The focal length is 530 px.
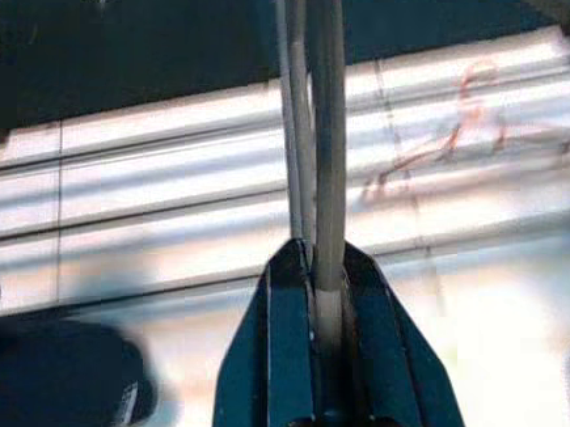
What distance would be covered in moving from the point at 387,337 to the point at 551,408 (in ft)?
2.465

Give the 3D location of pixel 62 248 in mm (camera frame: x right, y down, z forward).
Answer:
(-348, 54, 819)

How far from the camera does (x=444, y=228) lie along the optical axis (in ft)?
2.612

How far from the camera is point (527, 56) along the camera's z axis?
0.872 m

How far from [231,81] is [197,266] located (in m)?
0.320

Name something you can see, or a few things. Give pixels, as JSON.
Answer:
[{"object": "thin grey wire hanger", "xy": [315, 101]}]

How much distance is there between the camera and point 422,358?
0.258 ft

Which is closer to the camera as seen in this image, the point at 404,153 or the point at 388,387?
the point at 388,387

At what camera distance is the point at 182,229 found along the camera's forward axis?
81.3 centimetres

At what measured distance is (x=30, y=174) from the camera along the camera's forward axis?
85.9 centimetres

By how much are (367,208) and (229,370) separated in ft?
2.439

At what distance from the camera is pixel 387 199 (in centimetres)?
80.9

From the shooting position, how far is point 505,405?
715mm

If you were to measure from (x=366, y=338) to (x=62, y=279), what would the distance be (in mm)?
811

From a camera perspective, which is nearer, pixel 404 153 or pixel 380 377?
pixel 380 377

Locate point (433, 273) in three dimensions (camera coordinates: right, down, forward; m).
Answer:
(0.212, 0.085, 0.775)

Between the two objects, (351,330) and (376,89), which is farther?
(376,89)

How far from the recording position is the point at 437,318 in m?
0.752
